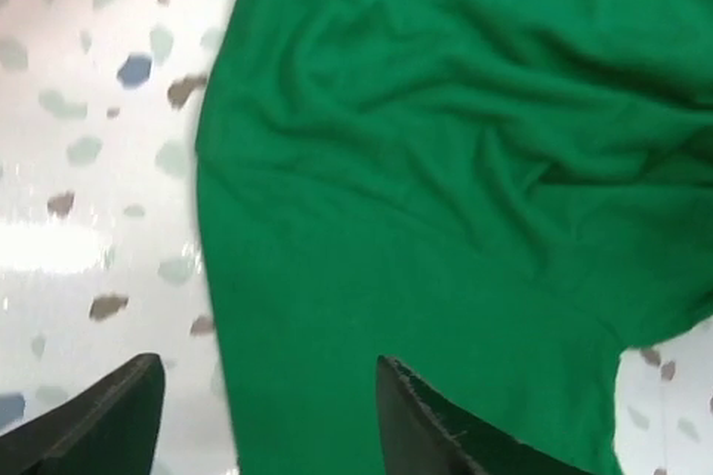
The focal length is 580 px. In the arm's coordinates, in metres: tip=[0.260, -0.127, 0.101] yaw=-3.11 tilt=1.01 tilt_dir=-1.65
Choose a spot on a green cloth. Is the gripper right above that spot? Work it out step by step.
Green cloth: at (472, 175)
Going straight down, the gripper lands at: (236, 365)
Error right in the picture ≈ 0.105 m
Error up in the picture ≈ 0.085 m
Picture right, in the arm's axes = (cos(yaw), sin(yaw)) = (cos(-3.11), sin(-3.11)) = (-1.000, -0.032)
Picture up, in the arm's axes = (-sin(yaw), cos(yaw)) = (0.032, -1.000)
Move = error right × picture right + error up × picture up = 0.105 × (-1.000, -0.032) + 0.085 × (0.032, -1.000) = (-0.102, -0.088) m
Goal = tip + move = (0.260, -0.127) + (-0.102, -0.088) = (0.158, -0.215) m
Distance to move = √((-0.102)² + (-0.088)²) = 0.135 m
Lined up (within 0.02 m)? 0.135 ≥ 0.02, so no
